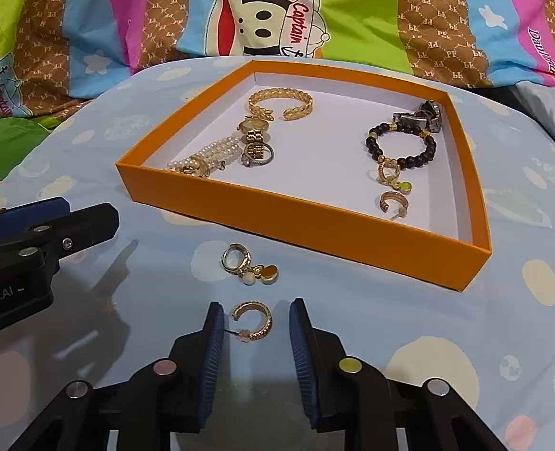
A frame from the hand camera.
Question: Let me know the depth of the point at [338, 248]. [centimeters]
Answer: Depth: 14cm.

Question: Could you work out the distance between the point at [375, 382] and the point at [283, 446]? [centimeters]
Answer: 5cm

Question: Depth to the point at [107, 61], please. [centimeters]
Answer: Maybe 49cm.

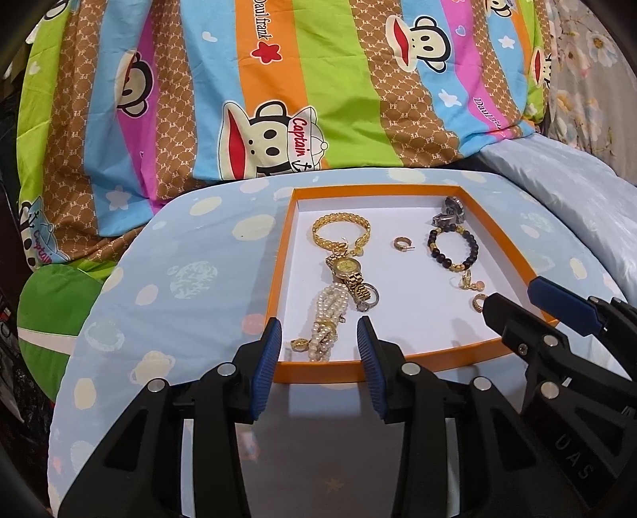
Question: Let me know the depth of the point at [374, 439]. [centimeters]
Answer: Depth: 11cm.

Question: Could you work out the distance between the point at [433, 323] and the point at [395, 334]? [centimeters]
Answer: 3cm

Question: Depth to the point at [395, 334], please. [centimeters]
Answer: Maybe 16cm.

